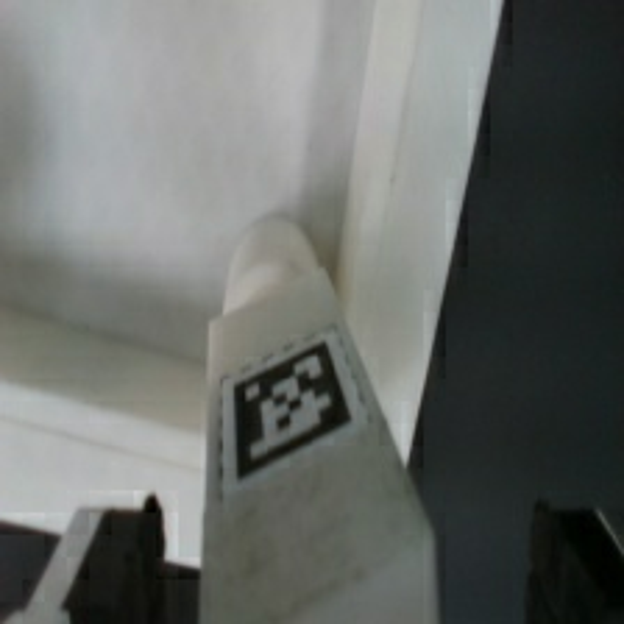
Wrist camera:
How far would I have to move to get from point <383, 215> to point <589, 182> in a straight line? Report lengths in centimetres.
8.5
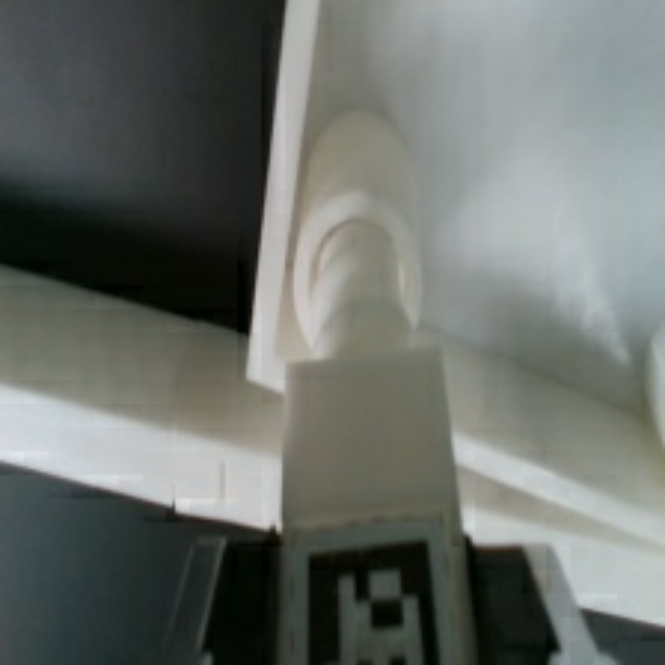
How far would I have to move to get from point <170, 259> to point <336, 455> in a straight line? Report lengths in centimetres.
10.1
